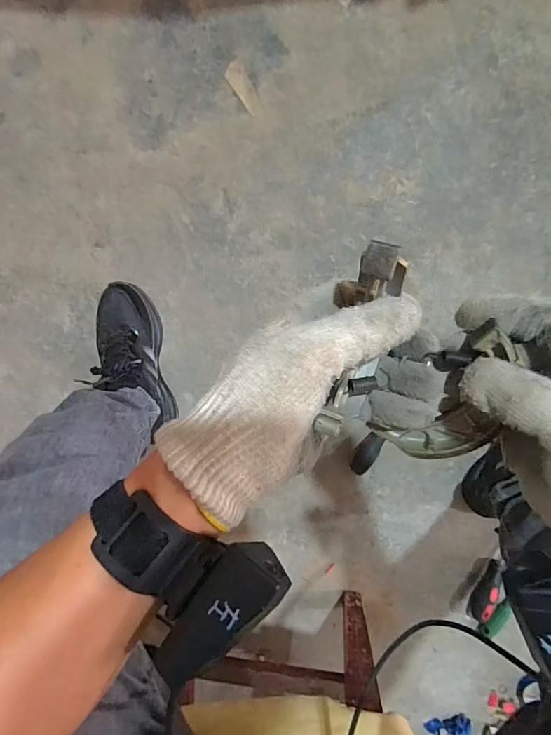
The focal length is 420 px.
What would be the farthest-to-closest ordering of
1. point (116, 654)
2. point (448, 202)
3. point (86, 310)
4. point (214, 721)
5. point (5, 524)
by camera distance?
point (86, 310) → point (448, 202) → point (214, 721) → point (5, 524) → point (116, 654)

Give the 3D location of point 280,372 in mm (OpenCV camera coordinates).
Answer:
(2, 2, 195)

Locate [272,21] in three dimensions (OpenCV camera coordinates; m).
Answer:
(-0.005, -0.516, 0.628)

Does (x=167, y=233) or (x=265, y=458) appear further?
(x=167, y=233)

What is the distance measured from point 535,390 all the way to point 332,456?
0.537 meters

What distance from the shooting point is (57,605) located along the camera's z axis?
0.194 metres

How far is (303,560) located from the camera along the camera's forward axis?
742 millimetres

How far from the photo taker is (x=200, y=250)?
26.91 inches

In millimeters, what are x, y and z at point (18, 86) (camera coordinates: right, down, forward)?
(-413, -452, 678)

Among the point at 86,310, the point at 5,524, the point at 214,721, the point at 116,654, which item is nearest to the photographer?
the point at 116,654

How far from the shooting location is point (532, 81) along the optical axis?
0.610m

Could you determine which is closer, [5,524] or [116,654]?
[116,654]

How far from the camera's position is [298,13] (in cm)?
62.1

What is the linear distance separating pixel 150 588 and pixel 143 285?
0.573 meters

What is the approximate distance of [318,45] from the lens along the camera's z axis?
2.047 feet

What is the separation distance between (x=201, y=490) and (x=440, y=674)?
0.812 meters

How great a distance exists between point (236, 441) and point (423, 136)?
0.630 meters

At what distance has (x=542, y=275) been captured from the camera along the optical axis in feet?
2.123

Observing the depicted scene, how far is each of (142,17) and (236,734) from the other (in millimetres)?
943

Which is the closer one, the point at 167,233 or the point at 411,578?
the point at 167,233

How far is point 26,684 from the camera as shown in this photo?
186 mm

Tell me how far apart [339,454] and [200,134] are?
1.855ft

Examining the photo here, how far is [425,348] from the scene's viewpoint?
24.7 centimetres
